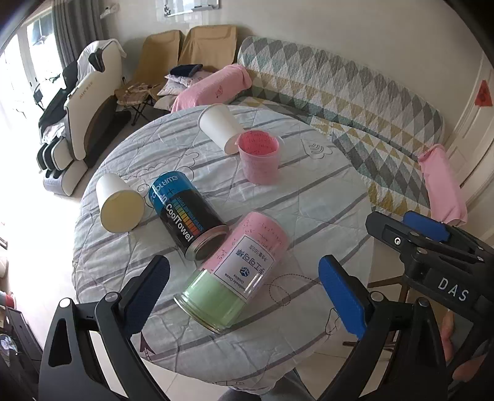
Operator: If I flick the white cup at (120, 205) sideways toward whichever left-or-right border of the image is closest, does it go left or right? Return JSON.
Robot: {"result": "left"}
Operator: Would a robot that believes the white cup at (120, 205) is further left than the pink-green canister at (216, 293) in this view be mistaken? Return JSON.
Robot: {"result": "no"}
Operator: Suppose someone insists the pink cup at (258, 148) is not farther from the camera than the pink-green canister at (216, 293). Are they right or wrong? Return JSON.
Robot: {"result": "wrong"}
